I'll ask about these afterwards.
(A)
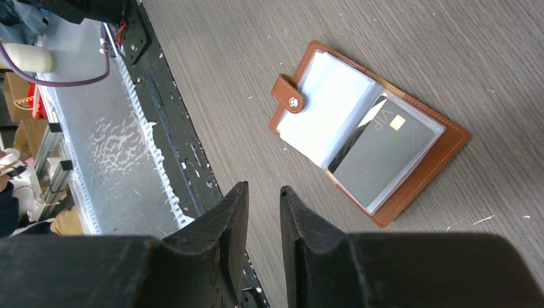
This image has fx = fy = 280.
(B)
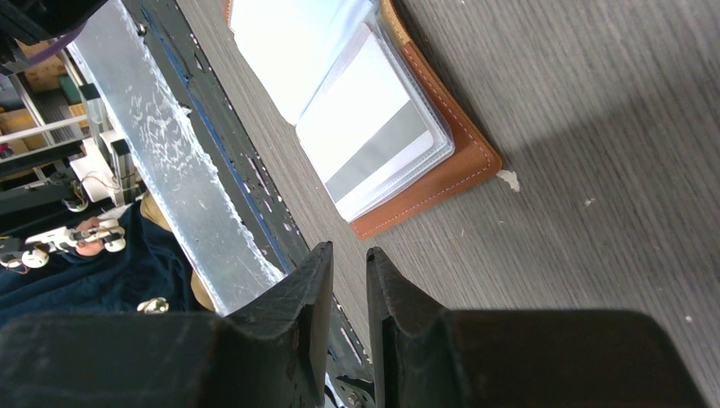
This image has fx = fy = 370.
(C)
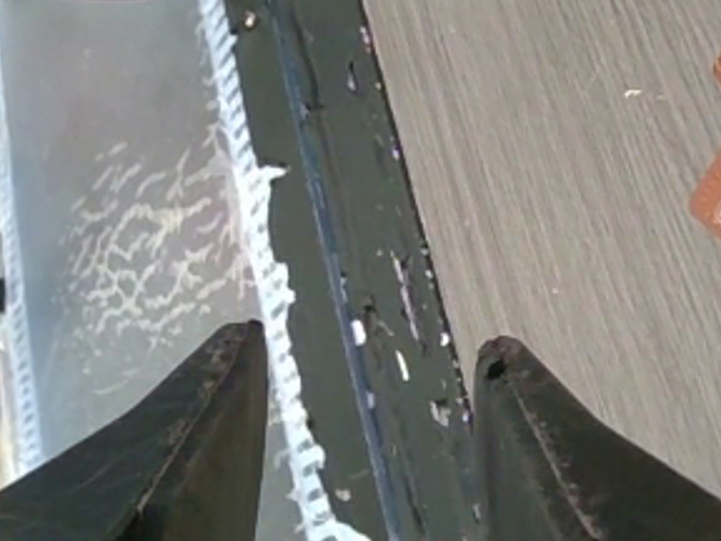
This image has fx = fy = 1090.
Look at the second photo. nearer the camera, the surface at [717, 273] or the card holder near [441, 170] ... The surface at [717, 273].
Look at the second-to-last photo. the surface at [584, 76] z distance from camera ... 0.103 metres.
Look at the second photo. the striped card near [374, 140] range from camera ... 0.156 metres.
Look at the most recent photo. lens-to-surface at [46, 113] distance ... 0.808 metres.
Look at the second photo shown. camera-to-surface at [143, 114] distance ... 0.492 metres.
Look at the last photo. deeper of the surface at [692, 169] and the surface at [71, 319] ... The surface at [71, 319].
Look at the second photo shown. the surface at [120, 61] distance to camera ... 0.465 metres.
